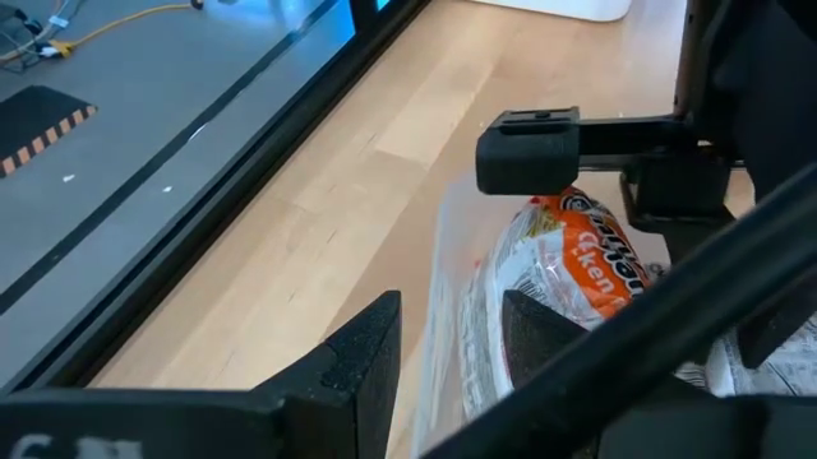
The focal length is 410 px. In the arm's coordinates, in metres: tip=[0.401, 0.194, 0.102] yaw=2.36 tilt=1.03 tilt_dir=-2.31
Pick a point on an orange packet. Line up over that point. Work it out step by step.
Orange packet: pixel (581, 255)
Where the gripper would land: (451, 418)
Offset right in the image ≈ 0.043 m
Offset up in the image ≈ 0.023 m
Image right, in the arm's axes = (cos(yaw), sin(yaw)) = (cos(2.36), sin(2.36)) = (-0.710, 0.704)
Image up, in the arm's axes = (-sin(yaw), cos(yaw)) = (-0.704, -0.710)
Move = offset right × image right + offset up × image up = 0.043 × (-0.710, 0.704) + 0.023 × (-0.704, -0.710) = (-0.047, 0.014) m
Target = tip + move = (0.401, 0.194) + (-0.047, 0.014) = (0.354, 0.208) m
Distance to move = √((-0.047)² + 0.014²) = 0.049 m
Lined up to begin with (within 0.02 m)? 0.049 ≥ 0.02, so no
